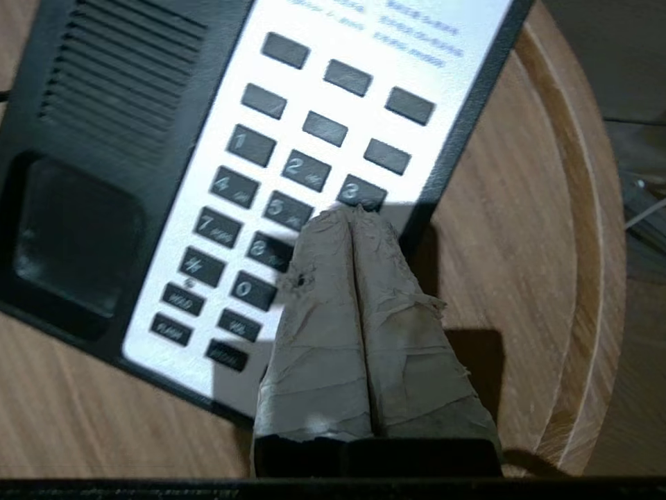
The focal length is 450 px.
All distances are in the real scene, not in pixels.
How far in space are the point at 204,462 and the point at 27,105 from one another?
0.16 metres

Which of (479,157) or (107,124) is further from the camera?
(479,157)

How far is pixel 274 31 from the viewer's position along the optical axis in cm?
14.3

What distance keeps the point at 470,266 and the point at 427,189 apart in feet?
0.19

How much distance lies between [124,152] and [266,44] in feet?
0.20

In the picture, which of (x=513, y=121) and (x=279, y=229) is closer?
(x=279, y=229)

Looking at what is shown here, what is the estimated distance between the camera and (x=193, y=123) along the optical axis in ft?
0.48

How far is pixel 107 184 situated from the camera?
0.507 feet

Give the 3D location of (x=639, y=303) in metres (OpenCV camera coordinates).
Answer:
(0.513, 0.090, 0.771)

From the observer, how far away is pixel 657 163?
615mm

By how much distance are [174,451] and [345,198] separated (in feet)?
0.45

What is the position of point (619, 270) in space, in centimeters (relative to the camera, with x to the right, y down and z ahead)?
(11.5, 0.8, 18.6)

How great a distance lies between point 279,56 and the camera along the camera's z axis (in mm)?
144

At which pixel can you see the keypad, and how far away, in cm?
(286, 187), 14.9 cm

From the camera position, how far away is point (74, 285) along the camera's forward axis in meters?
0.17

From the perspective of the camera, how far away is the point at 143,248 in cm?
15.6

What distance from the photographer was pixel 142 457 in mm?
193
